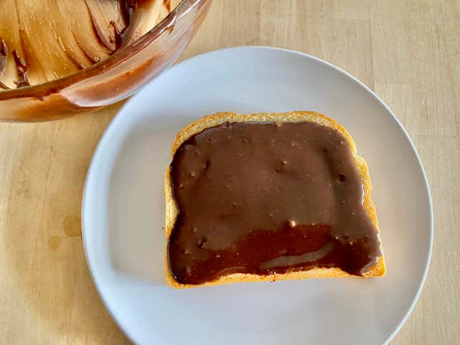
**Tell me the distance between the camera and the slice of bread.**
I'd estimate 450 millimetres.

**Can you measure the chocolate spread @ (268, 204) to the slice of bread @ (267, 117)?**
My estimate is 59 millimetres.

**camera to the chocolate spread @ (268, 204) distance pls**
The camera is 421 millimetres from the chocolate spread @ (268, 204).

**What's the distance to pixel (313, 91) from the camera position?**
Estimated at 462 millimetres.

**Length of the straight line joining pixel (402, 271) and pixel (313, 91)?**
Roughly 122 millimetres in a straight line.

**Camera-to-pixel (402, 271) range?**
Depth: 435 millimetres.

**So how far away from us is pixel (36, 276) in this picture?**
Approximately 439 millimetres.

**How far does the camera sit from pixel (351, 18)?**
I'd say 486 millimetres.

